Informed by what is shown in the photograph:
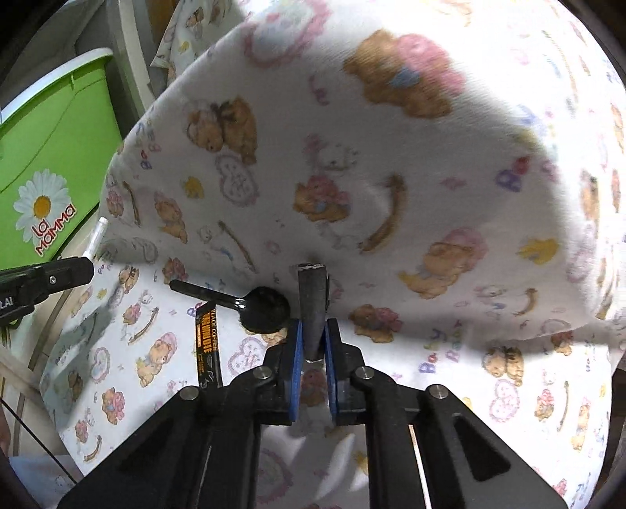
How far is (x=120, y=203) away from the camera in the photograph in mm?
136

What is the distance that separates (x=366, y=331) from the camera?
0.467ft

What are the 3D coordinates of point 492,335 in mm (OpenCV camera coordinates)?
(116, 46, 118)

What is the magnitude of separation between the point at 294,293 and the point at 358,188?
8.8cm

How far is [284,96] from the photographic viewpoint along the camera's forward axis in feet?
0.21

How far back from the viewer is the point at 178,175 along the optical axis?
0.11 metres

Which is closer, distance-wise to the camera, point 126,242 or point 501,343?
point 501,343

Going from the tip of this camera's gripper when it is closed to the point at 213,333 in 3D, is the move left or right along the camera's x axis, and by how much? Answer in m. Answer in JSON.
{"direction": "left", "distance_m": 0.066}

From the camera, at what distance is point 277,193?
0.323 ft

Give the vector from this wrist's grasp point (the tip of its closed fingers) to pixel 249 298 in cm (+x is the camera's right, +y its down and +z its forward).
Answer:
(-4.5, -1.3, 3.3)

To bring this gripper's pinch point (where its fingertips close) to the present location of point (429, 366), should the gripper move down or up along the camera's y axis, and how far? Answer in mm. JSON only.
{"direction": "down", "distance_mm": 24}

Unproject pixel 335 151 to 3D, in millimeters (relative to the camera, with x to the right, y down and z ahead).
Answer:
(8, -38, 74)

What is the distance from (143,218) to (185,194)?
60 millimetres

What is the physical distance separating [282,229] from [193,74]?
84 millimetres

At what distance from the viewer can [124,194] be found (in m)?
0.13

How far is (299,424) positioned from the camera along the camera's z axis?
0.363ft

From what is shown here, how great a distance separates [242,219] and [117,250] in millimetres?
199

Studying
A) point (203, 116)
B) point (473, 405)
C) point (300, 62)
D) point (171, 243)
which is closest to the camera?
point (300, 62)

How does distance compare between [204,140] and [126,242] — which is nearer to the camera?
[204,140]

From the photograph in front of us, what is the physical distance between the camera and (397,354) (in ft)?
0.43

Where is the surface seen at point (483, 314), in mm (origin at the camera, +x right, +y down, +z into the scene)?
(98, 29, 111)

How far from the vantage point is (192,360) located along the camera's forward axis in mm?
141

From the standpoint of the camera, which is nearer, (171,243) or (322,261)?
(322,261)

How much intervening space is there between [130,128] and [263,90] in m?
0.48

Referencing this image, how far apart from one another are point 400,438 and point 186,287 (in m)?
0.18

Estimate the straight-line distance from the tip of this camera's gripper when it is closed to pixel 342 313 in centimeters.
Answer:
2.7

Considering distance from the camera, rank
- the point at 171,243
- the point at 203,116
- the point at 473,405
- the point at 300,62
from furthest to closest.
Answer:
1. the point at 171,243
2. the point at 473,405
3. the point at 203,116
4. the point at 300,62
